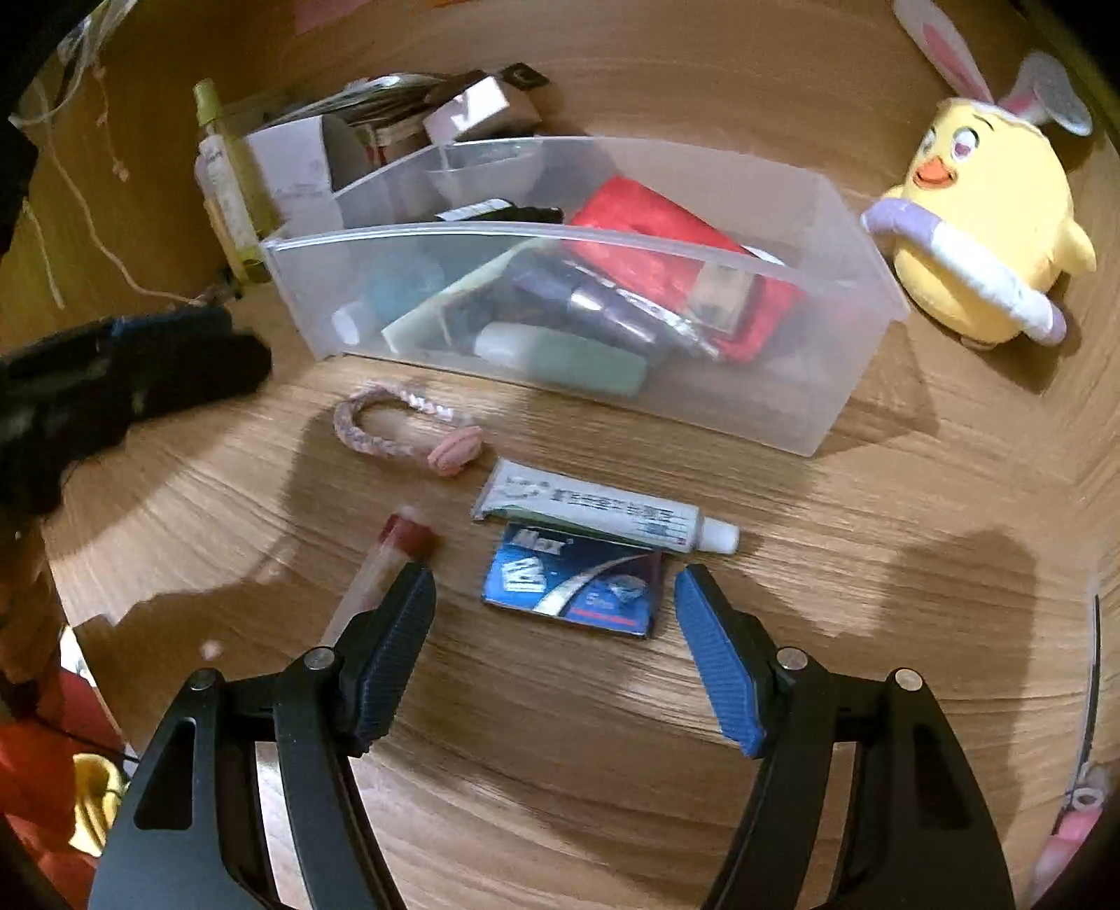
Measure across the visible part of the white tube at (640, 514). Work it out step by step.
Physical size ≈ 8.3 cm
Edges: (482, 488), (738, 530)
Apparent size = sqrt((738 - 482)^2 + (530 - 488)^2) = 259 px
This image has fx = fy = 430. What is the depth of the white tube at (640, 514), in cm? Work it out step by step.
Distance = focal length * physical size / apparent size = 430 * 8.3 / 259 = 13.8 cm
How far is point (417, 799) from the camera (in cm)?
8.9
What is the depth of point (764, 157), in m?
0.254
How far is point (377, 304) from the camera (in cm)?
16.5
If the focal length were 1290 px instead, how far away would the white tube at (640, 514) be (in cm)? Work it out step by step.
Distance = focal length * physical size / apparent size = 1290 * 8.3 / 259 = 41.3 cm
